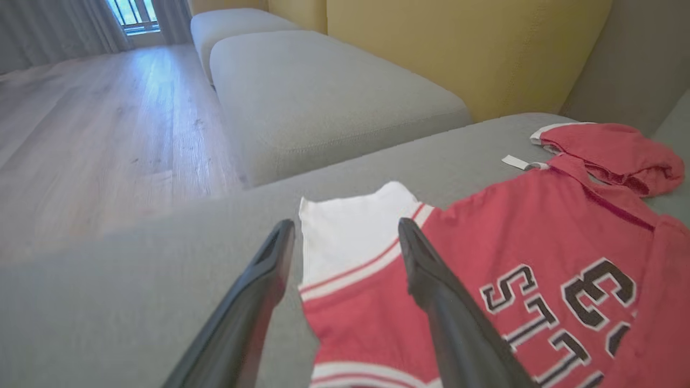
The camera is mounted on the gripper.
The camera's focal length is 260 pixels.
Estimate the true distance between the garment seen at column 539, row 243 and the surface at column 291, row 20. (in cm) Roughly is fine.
Taking depth into account, the garment seen at column 539, row 243 and the surface at column 291, row 20 are 202 cm apart.
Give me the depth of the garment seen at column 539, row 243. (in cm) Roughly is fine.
The distance from the camera to the garment seen at column 539, row 243 comes out to 26 cm.
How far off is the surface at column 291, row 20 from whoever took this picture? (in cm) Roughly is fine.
The camera sees the surface at column 291, row 20 at a depth of 173 cm.
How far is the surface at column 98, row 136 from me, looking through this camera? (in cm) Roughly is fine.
Looking through the camera, the surface at column 98, row 136 is about 124 cm away.
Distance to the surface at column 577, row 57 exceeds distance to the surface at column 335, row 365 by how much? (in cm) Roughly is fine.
The camera's distance to the surface at column 577, row 57 is greater than its distance to the surface at column 335, row 365 by 46 cm.
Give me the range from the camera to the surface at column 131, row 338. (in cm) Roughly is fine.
In this image, the depth of the surface at column 131, row 338 is roughly 20 cm.
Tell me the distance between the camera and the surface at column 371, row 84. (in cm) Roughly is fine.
From where the picture was taken, the surface at column 371, row 84 is about 68 cm away.
